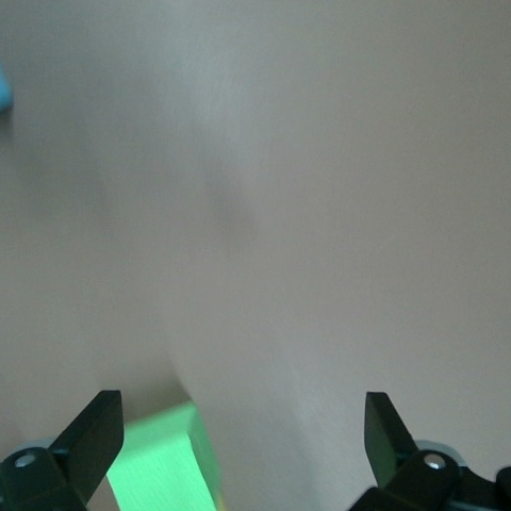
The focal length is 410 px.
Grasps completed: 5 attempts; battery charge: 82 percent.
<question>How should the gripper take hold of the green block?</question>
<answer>Gently, by two opposite sides</answer>
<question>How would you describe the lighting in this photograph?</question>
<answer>The lighting is soft and somewhat dim, with faint shadows.</answer>
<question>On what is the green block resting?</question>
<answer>A plain greyish surface</answer>
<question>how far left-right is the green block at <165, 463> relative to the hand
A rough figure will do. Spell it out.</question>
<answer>Six centimetres to the left</answer>
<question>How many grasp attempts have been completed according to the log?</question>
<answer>5 attempts</answer>
